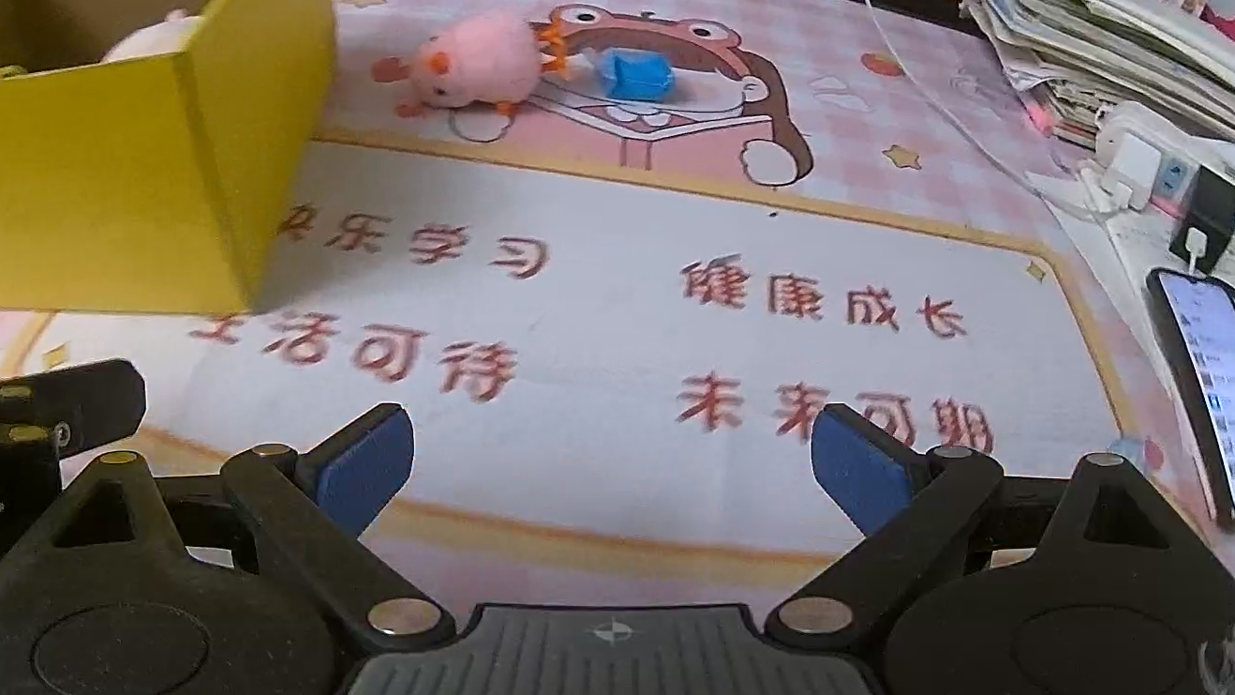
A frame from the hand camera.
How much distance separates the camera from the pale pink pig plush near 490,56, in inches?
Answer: 14.3
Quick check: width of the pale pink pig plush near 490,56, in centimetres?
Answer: 5.0
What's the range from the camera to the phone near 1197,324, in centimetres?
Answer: 28.2
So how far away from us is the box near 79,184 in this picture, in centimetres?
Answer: 20.1
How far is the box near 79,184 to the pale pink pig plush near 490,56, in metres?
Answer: 0.223
